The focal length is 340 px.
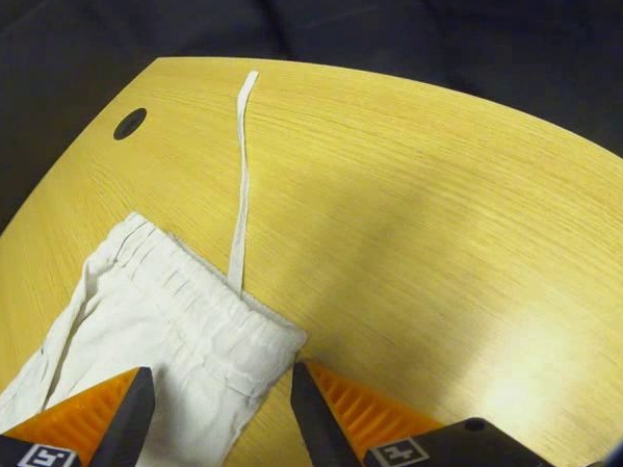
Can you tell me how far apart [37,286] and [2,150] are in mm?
245

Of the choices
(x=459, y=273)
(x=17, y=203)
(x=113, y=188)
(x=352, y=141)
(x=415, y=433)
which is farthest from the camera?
(x=17, y=203)

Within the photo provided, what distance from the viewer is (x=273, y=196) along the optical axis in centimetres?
20.0

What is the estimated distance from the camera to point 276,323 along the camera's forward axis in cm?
15.1

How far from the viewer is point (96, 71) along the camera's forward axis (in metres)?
0.353

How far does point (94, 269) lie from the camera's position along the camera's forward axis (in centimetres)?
19.1

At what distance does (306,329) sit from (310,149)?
0.412 ft

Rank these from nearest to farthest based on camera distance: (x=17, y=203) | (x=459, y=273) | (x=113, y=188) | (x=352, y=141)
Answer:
(x=459, y=273)
(x=352, y=141)
(x=113, y=188)
(x=17, y=203)

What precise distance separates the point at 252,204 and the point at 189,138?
0.385 ft

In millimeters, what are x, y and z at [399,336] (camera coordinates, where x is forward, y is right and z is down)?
(137, 41, 49)

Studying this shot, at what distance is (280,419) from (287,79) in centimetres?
27.7

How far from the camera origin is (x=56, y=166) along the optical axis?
1.185ft

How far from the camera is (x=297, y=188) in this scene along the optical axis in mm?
196

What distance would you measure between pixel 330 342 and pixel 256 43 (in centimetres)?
52.2

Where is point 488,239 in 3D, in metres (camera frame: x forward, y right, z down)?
(0.145, 0.087, 0.003)

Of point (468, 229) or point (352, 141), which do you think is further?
point (352, 141)

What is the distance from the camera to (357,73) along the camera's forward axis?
234 millimetres

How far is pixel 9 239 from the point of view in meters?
0.314

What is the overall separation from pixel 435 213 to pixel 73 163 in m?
0.415

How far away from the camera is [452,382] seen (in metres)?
0.118

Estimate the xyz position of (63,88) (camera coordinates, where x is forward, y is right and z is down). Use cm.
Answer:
(32.4, -32.4, -23.6)

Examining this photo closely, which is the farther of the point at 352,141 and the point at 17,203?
the point at 17,203

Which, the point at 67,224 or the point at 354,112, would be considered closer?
the point at 354,112
